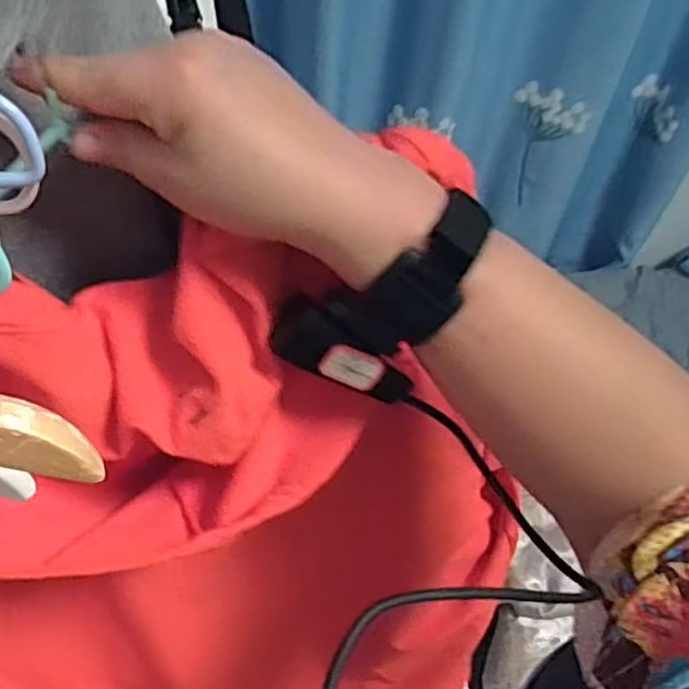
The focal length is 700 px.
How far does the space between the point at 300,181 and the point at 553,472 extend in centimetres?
17.9

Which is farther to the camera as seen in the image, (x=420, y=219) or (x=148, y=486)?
(x=148, y=486)

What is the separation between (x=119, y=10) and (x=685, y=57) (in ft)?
4.607

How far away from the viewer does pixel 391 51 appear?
140.6 cm

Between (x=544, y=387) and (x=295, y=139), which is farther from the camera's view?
(x=544, y=387)

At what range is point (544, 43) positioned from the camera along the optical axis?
144.2 centimetres

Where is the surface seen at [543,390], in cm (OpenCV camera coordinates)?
(8.4, 2.4, 33.1)

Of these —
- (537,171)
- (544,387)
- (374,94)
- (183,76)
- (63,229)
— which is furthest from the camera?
(537,171)

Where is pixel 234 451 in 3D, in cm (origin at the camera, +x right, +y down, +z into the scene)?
(-5.9, 5.8, 36.6)

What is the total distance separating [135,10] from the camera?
33.0 cm

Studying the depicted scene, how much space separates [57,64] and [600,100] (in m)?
1.397

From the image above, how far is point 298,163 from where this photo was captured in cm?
29.3

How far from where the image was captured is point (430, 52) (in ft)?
4.453

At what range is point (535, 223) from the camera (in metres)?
1.786

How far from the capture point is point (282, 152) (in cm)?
29.1

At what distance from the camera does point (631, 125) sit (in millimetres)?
1630

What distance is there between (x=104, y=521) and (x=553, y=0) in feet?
4.247

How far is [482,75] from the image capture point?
1462mm

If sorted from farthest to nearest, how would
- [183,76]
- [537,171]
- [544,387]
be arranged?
[537,171], [544,387], [183,76]

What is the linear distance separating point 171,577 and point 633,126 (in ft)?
4.710

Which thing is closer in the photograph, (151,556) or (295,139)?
(295,139)

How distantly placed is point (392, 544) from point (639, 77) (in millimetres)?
1287

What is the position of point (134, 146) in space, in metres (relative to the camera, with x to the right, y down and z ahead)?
(-0.091, -0.082, 0.309)
